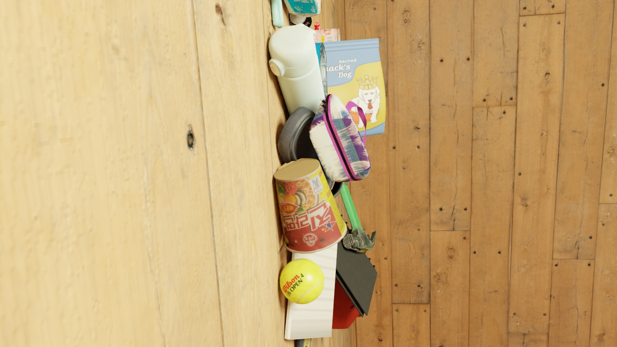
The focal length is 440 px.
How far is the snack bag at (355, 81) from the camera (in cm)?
96.9
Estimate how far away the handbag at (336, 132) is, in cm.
69.2
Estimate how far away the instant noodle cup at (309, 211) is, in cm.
64.3
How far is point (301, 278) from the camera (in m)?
0.61
